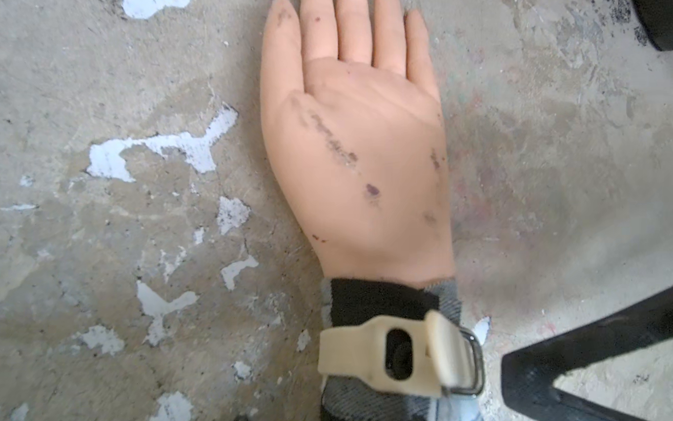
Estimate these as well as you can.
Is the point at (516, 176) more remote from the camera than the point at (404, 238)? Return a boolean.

True

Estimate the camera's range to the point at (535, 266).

The point at (535, 266) sits about 20.9 cm away.

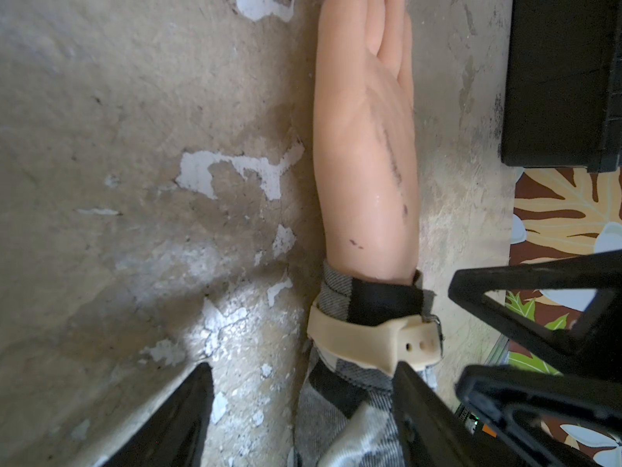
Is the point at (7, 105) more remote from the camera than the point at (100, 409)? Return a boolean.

False

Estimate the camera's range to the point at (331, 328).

The point at (331, 328) sits about 11.4 cm away.

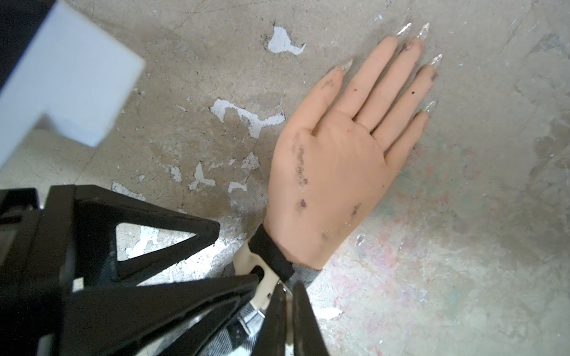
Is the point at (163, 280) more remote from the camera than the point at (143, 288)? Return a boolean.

True

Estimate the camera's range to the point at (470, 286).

The point at (470, 286) sits about 18.2 cm away.

